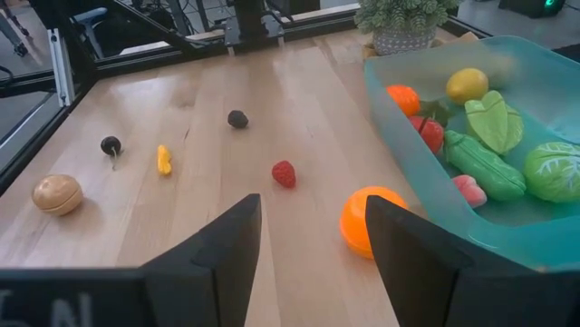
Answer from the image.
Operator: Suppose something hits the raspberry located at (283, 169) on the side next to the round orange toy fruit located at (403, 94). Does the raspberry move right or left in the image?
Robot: left
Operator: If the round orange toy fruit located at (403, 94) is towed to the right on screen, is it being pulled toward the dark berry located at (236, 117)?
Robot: no
